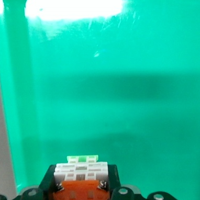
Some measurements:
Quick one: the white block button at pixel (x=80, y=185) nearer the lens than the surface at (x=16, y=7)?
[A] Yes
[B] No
A

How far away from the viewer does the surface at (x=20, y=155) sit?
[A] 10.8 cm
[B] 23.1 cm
B

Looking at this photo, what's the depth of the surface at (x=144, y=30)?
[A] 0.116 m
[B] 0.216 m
B

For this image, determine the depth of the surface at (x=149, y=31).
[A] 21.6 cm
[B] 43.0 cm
A

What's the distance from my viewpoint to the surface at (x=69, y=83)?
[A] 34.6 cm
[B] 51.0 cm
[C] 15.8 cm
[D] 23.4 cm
D

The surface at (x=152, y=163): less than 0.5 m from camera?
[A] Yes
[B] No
A

